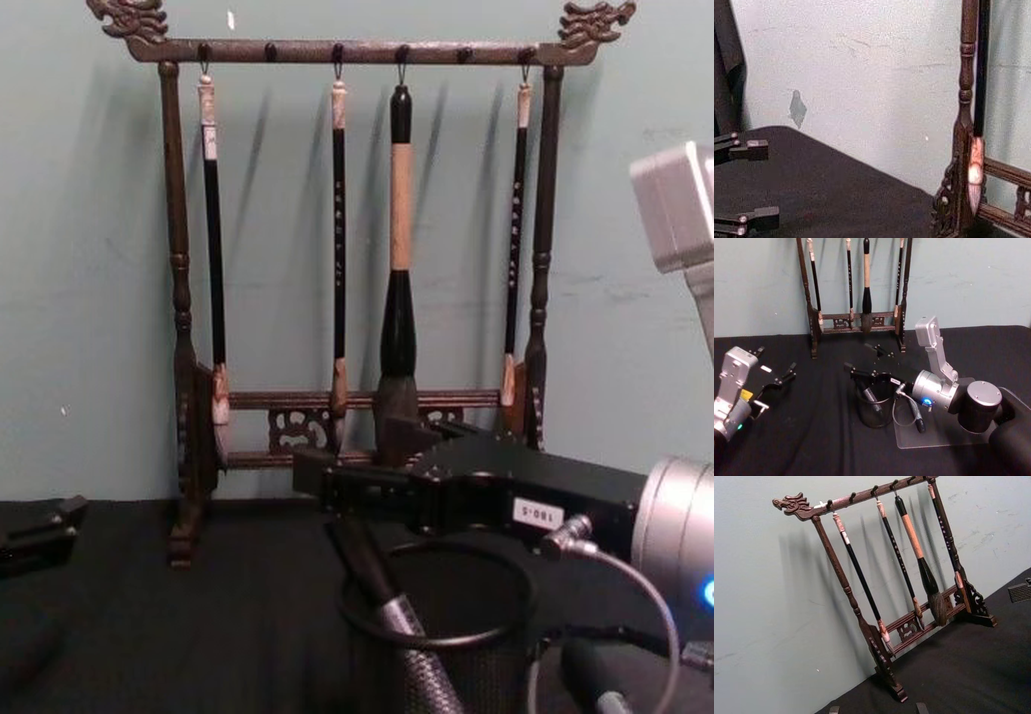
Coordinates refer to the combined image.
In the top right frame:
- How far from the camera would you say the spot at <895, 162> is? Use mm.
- 569 millimetres
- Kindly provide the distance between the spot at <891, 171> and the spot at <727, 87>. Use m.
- 0.500 metres
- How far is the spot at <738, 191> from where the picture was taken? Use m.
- 0.560 metres
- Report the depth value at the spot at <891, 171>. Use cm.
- 57.8 centimetres
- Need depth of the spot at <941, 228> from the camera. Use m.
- 0.392 metres
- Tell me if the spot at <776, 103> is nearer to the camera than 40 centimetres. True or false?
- false
